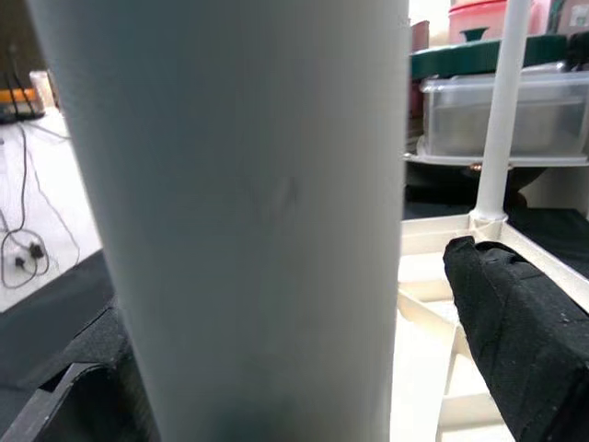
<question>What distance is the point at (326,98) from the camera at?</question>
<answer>4.2 cm</answer>
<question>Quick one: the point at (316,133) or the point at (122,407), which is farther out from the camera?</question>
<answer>the point at (122,407)</answer>
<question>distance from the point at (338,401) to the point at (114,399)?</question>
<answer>3.8 cm</answer>
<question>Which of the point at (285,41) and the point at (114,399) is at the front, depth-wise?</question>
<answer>the point at (285,41)</answer>
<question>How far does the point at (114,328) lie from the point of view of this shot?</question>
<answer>6.7 cm</answer>
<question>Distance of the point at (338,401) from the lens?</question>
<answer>6.2 cm</answer>
